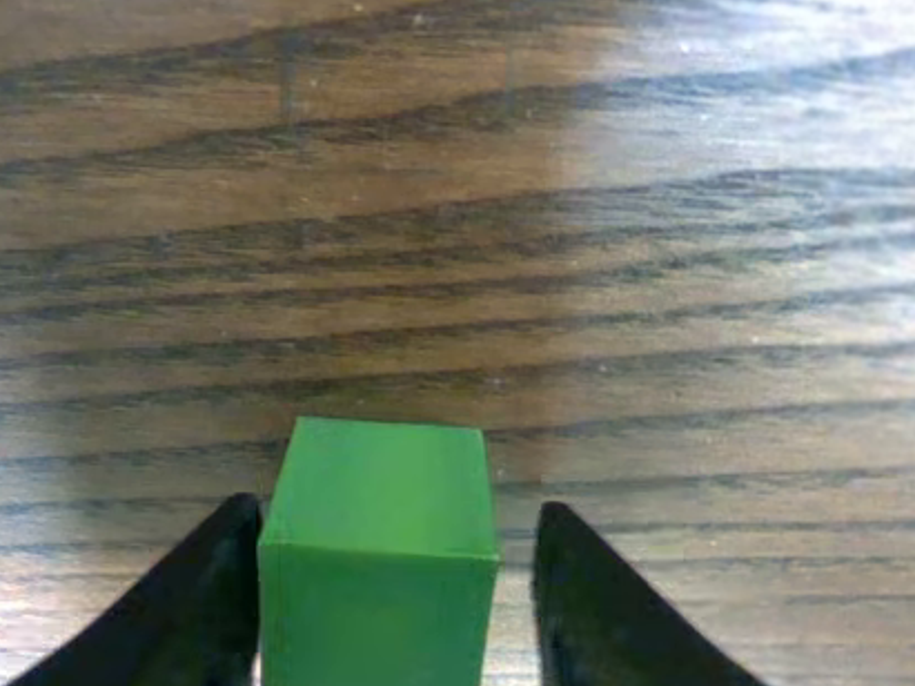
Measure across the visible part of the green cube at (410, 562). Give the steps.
Physical size: about 2.5 cm
Edge pixels: (261, 562), (497, 562)
Size in the image = 497 - 261 = 236 px
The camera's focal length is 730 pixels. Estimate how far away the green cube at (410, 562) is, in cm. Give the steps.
Depth = focal length * physical size / size in the image = 730 * 2.5 / 236 = 7.7 cm
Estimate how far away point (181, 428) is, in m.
0.102
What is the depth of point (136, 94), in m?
0.085
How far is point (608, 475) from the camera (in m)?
0.103
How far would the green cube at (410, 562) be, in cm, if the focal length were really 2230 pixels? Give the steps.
Depth = focal length * physical size / size in the image = 2230 * 2.5 / 236 = 23.6 cm
